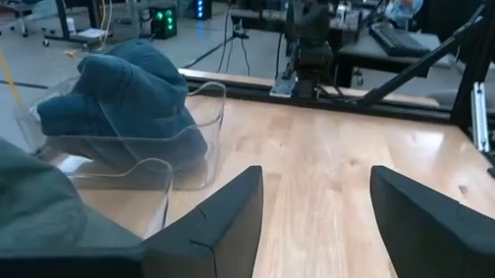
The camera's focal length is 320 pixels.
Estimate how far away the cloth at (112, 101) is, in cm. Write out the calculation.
Actual size ≈ 15.3 cm
Endpoints: (97, 54), (134, 167)
Apparent size = √((134 − 97)² + (167 − 54)²) = 119 px
Depth = focal length × actual size ÷ apparent size = 320 × 15.3 ÷ 119 = 41.1 cm
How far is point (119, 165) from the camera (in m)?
0.427
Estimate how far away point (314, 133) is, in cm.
63.8
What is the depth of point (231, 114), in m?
0.690
